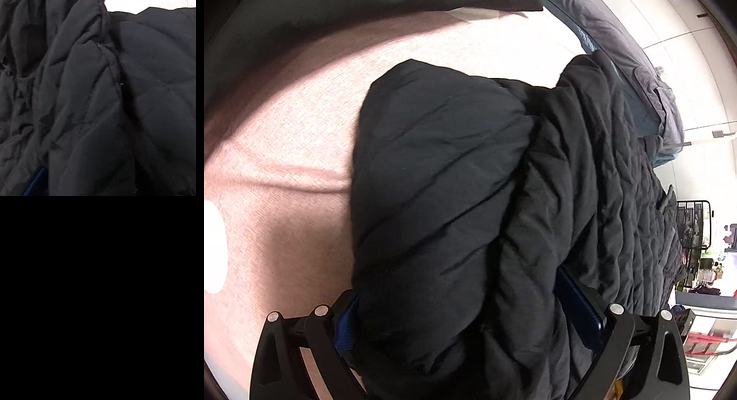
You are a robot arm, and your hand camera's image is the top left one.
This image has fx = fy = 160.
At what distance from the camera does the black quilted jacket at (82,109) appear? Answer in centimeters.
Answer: 7.4
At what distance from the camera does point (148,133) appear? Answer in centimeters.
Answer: 7.4
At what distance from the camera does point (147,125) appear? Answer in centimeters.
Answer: 7.5
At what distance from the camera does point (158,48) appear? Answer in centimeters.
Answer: 8.6
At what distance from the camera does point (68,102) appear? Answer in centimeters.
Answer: 7.6
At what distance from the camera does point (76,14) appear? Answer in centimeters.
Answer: 8.6
